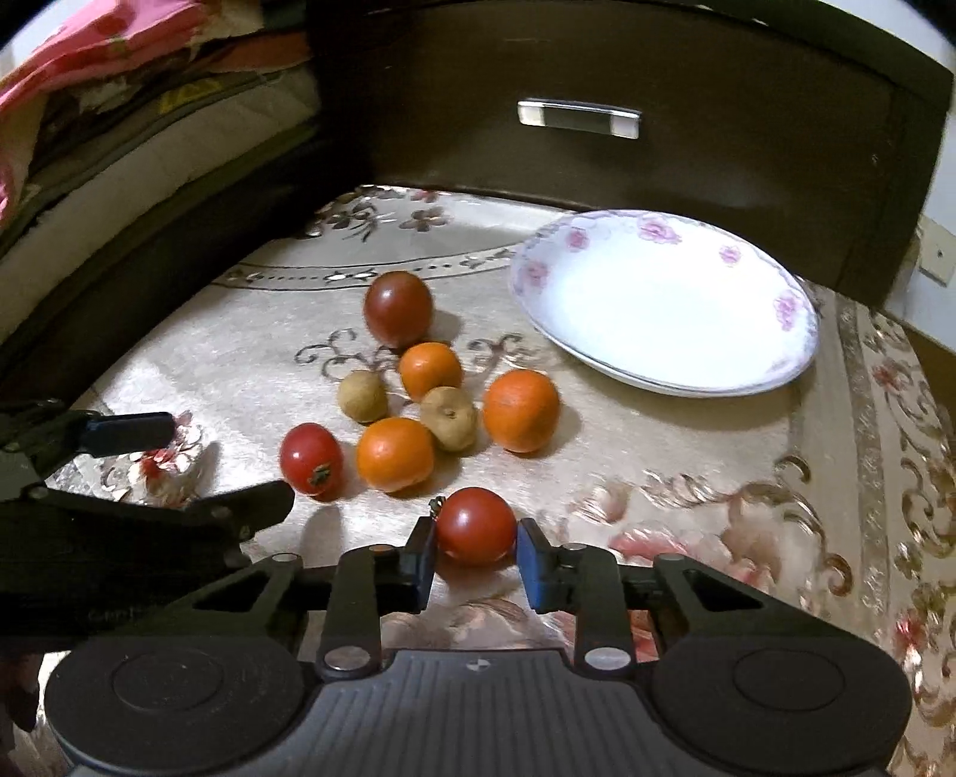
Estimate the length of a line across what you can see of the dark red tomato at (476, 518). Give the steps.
True size ≈ 2.6 cm
Edges: (476, 487), (476, 565)
Size in the image = 565 - 487 = 78 px
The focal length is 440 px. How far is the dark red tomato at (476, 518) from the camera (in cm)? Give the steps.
Distance = focal length · true size / size in the image = 440 · 2.6 / 78 = 14.7 cm
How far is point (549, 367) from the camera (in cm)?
22.9
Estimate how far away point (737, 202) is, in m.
0.255
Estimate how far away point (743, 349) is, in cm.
21.3
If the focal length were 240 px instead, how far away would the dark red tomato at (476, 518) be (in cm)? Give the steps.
Distance = focal length · true size / size in the image = 240 · 2.6 / 78 = 8.0 cm
